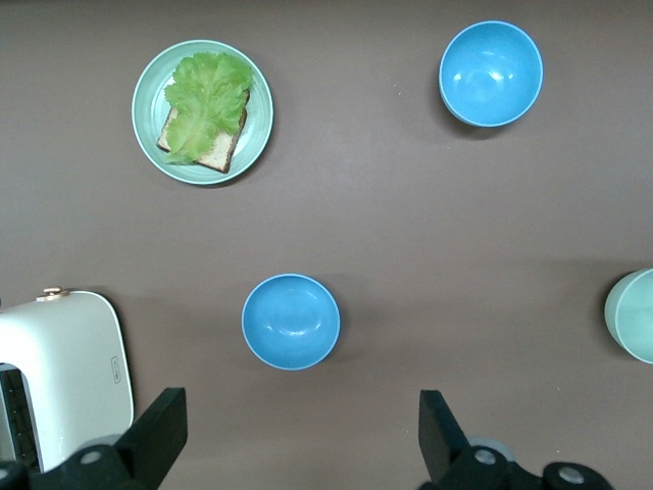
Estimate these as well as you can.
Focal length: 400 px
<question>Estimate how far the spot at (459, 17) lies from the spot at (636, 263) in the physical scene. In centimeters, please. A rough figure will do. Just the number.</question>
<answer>44</answer>
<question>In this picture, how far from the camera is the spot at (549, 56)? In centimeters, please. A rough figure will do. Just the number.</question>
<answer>55</answer>
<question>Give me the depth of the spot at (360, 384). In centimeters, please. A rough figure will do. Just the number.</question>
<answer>60</answer>
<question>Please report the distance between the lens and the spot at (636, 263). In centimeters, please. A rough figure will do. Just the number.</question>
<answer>57</answer>
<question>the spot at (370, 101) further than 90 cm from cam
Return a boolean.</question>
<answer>false</answer>
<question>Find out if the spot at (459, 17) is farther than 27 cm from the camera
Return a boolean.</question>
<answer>true</answer>
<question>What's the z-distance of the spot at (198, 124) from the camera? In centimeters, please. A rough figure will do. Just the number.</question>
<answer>54</answer>
